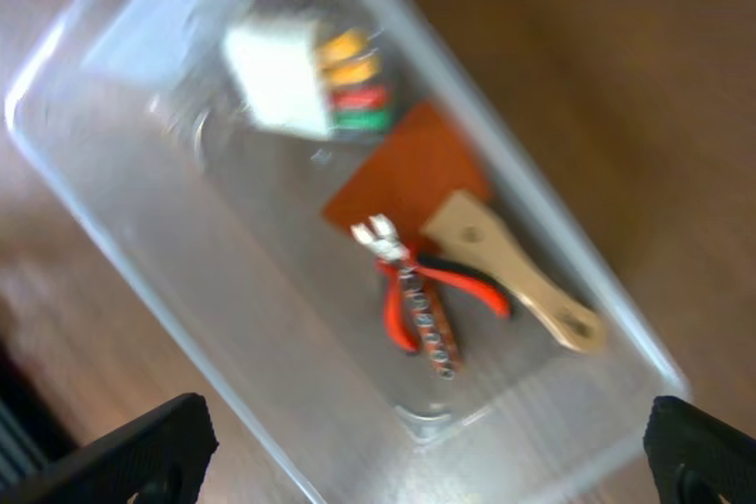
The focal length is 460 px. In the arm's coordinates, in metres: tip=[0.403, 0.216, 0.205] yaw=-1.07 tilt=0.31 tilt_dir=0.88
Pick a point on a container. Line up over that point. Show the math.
Container: at (196, 193)
Where the gripper would land: (461, 269)
Gap right in the image ≈ -0.194 m
Gap up in the image ≈ 0.042 m
Image right, in the arm's axes = (cos(yaw), sin(yaw)) = (cos(-1.07), sin(-1.07)) = (0.480, -0.877)
Image up, in the arm's axes = (-sin(yaw), cos(yaw)) = (0.877, 0.480)
Move = gap right × image right + gap up × image up = -0.194 × (0.480, -0.877) + 0.042 × (0.877, 0.480) = (-0.056, 0.190) m
Target = tip + move = (0.403, 0.216) + (-0.056, 0.190) = (0.347, 0.406) m
Length of the move = √((-0.056)² + 0.190²) = 0.198 m
Already lined up (within 0.02 m)? 0.198 ≥ 0.02, so no
